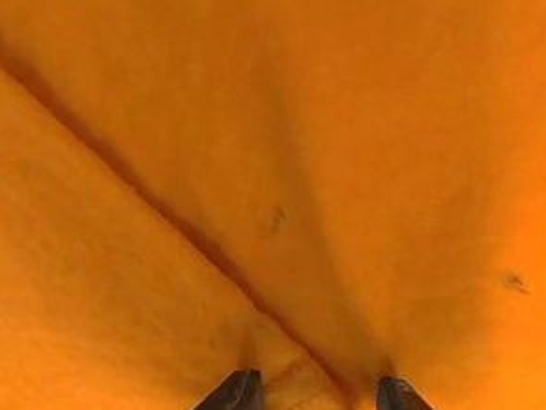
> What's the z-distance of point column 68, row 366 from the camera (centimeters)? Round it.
15 centimeters
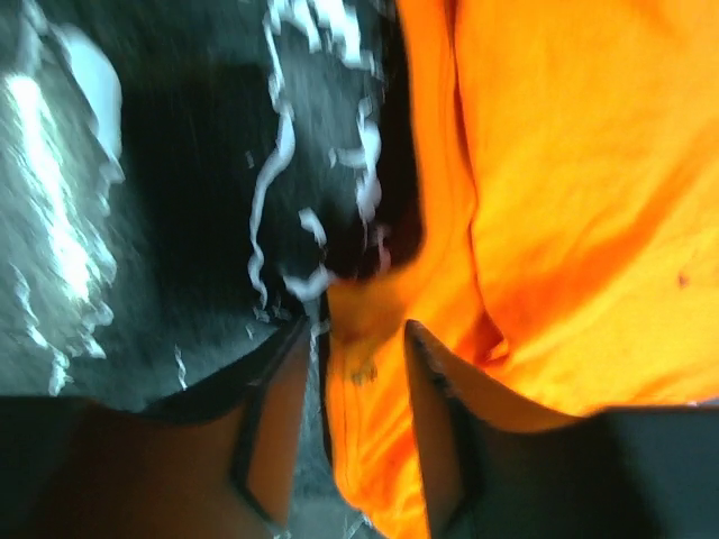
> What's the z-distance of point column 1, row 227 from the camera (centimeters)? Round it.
10 centimeters
